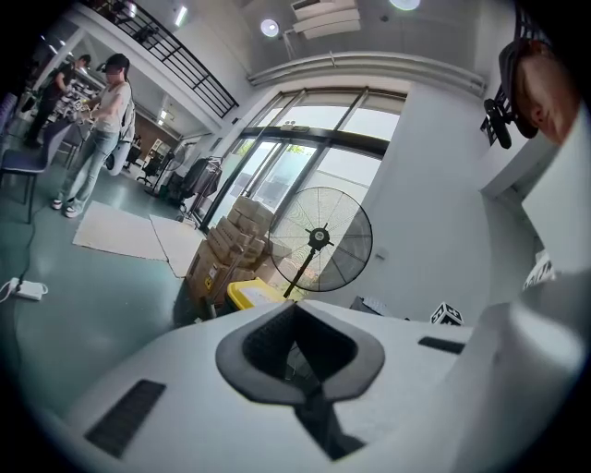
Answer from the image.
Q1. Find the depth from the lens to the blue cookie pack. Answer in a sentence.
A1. I can't find the blue cookie pack in this picture.

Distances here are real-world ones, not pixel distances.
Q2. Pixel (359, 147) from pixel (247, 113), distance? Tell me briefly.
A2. Best guess: 3.46m.

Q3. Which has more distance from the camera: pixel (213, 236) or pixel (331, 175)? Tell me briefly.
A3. Probably pixel (331, 175).

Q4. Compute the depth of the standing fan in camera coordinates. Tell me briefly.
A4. Looks like 0.96m.

